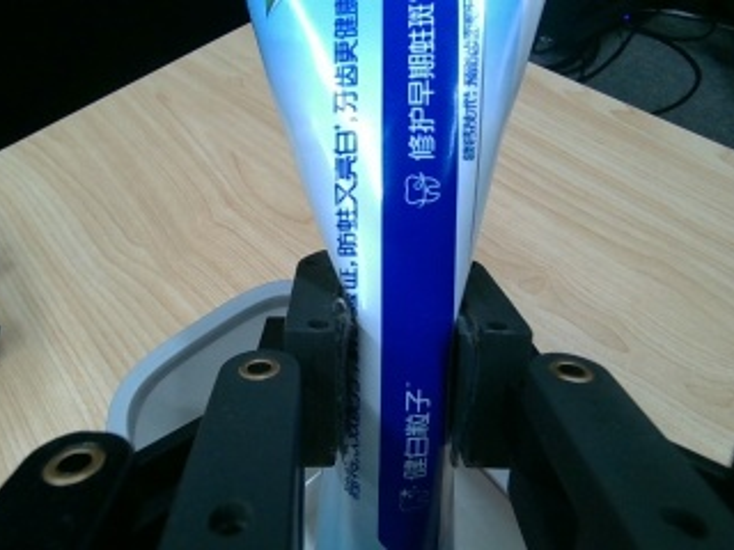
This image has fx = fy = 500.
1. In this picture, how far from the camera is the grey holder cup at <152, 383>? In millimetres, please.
141 mm.
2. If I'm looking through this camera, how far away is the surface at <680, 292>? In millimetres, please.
276 mm.
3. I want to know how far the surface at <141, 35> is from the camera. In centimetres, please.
60.0 cm.
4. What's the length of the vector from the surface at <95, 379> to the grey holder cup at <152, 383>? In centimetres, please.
15.4 cm.
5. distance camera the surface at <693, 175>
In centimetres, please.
32.5 cm.
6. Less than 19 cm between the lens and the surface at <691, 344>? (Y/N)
N.
